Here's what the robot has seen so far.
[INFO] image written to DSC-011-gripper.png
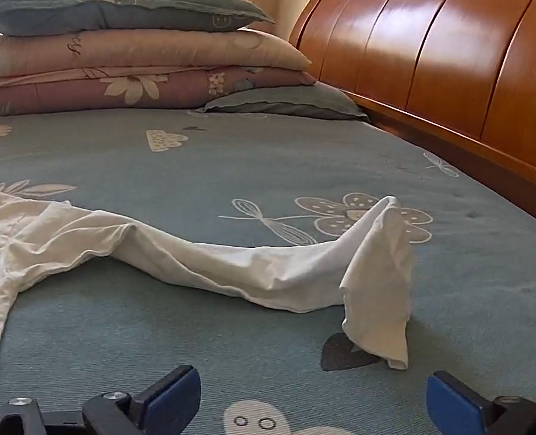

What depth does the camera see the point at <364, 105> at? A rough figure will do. 1.10 m
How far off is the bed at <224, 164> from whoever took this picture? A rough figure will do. 0.60 m
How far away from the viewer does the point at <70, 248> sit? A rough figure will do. 0.31 m
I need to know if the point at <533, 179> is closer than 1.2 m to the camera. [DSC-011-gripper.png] yep
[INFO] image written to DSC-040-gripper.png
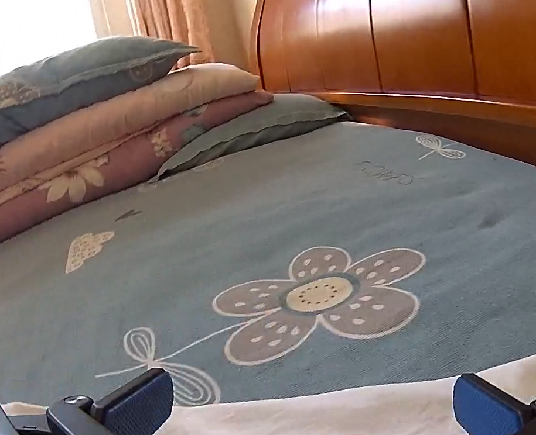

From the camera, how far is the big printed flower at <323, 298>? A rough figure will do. 0.29 m
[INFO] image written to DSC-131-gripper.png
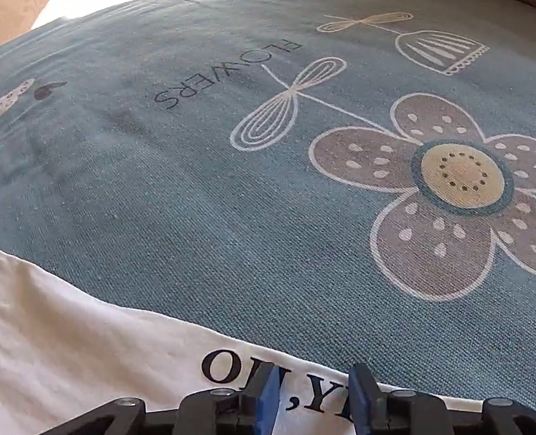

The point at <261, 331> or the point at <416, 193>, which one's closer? the point at <261, 331>
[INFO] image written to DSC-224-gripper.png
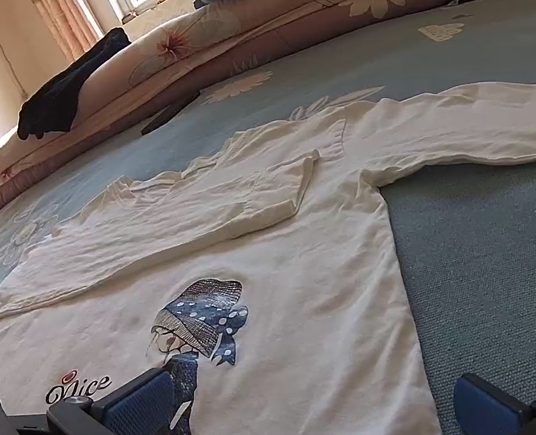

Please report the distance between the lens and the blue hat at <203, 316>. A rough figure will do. 0.25 m
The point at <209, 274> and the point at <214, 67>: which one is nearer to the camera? the point at <209, 274>
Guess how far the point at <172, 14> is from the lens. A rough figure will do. 2.44 m
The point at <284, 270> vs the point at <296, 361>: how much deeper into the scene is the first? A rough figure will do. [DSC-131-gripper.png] 0.04 m
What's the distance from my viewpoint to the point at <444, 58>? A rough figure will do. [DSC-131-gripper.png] 0.35 m
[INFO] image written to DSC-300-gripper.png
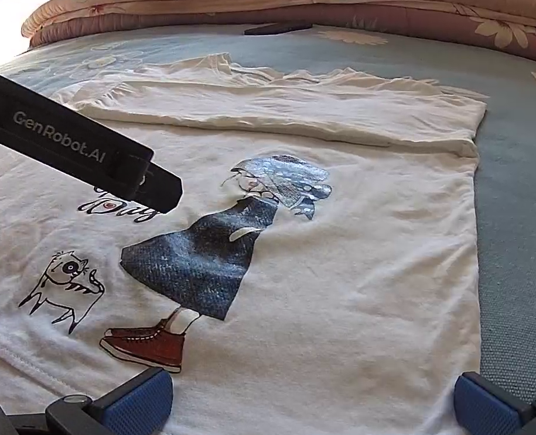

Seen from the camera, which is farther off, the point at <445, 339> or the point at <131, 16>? the point at <131, 16>
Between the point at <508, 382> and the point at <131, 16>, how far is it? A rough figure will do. 1.32 m
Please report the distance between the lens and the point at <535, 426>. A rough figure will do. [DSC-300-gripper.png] 0.07 m
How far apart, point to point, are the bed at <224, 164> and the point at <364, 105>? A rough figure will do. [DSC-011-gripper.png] 0.62 m
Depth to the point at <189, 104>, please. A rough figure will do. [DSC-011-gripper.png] 1.02 m
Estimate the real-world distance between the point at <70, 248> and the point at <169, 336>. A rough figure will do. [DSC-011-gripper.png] 0.12 m
